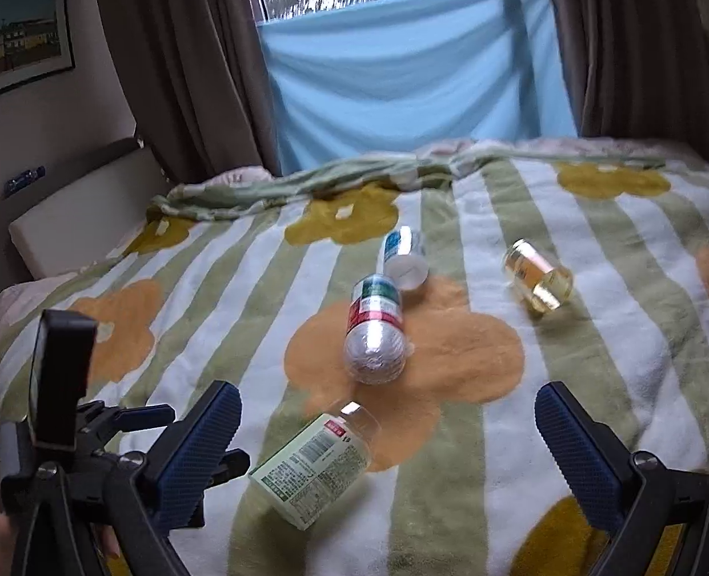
The camera sees the red label seen at (376, 314) at a depth of 14.1 inches.
Of point (315, 396) and point (278, 134), the one farther from the camera is point (278, 134).
Going straight from point (278, 134) to the red label seen at (376, 314) covers 43.3 inches.
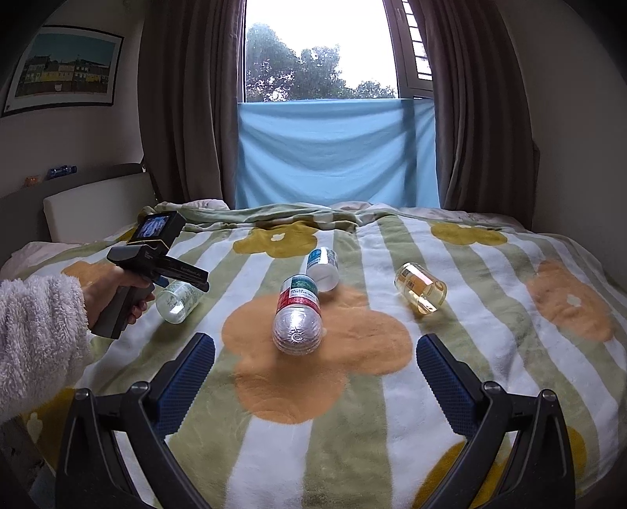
The camera sees the red-labelled cup seen at (297, 317) at a depth of 11.4 inches.
Of point (374, 407) and point (411, 82), the one farther from the camera is point (411, 82).
Going straight from point (482, 356) to the red-labelled cup seen at (297, 317) covers 9.6 inches.
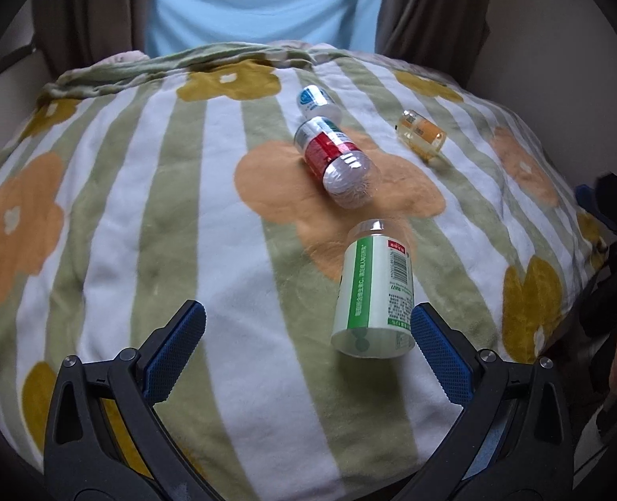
The camera sees the red label seen at (324, 152) at a depth of 10.2 inches.
Of the green label seen at (375, 293) and the flowered blanket seen at (190, 229), the one farther from the camera is the flowered blanket.
Going straight from the red label seen at (324, 152) to the flowered blanket seen at (190, 229) covers 6.7 inches.
